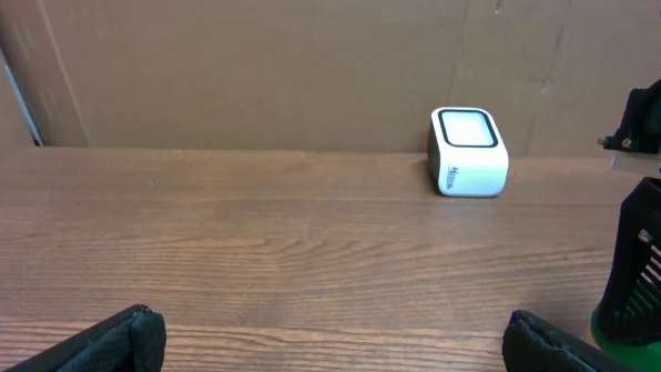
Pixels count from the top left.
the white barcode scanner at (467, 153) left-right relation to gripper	Right
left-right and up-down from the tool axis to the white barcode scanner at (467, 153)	Right by 18.1 cm; down by 8.3 cm
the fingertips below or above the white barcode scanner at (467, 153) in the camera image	Below
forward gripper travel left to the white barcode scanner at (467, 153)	38.0 cm
